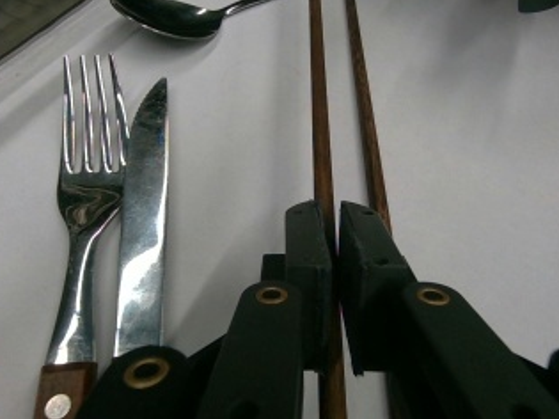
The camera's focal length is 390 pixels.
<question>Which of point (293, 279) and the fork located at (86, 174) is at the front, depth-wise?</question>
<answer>Point (293, 279).</answer>
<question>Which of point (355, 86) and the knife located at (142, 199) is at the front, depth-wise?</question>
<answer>The knife located at (142, 199).</answer>
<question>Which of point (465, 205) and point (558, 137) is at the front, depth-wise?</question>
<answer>Point (465, 205).</answer>
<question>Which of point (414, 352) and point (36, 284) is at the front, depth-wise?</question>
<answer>Point (414, 352).</answer>
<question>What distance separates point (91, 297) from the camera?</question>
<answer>Roughly 0.116 m.</answer>
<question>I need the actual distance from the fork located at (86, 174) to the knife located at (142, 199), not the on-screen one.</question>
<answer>Roughly 0.023 m.</answer>
